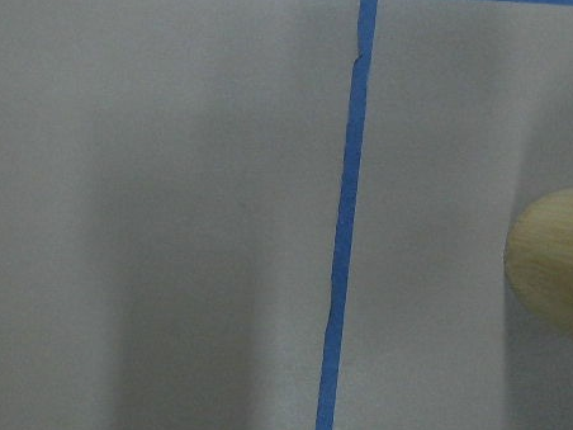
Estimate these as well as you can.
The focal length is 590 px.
What's the spatial distance between the spot at pixel (x=261, y=340) and the spot at pixel (x=160, y=250)? (Unit: inches)
Answer:
3.3 inches.
Measure the straight-line distance from the spot at pixel (x=58, y=156) to the spot at pixel (x=457, y=176). (Unit: inches)
Answer:
9.6 inches.
what is distance of the spot at pixel (x=437, y=420) to the camera
(Unit: inches)
Answer:
14.1 inches.
